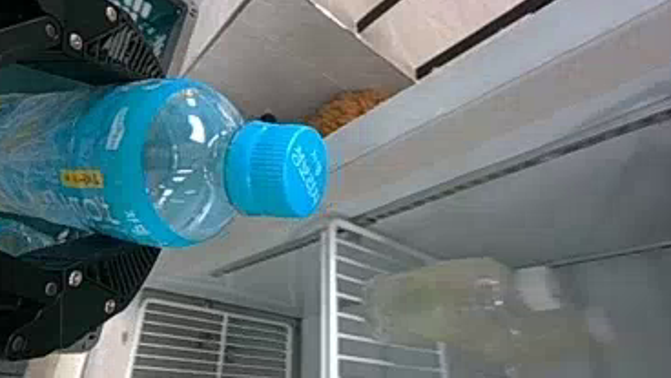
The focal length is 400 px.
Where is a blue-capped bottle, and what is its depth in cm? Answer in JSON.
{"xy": [137, 163], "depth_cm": 13.3}
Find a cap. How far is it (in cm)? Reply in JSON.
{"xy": [276, 154], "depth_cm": 13.7}
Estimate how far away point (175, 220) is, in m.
0.14
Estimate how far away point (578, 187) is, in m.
0.33
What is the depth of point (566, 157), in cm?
29.1
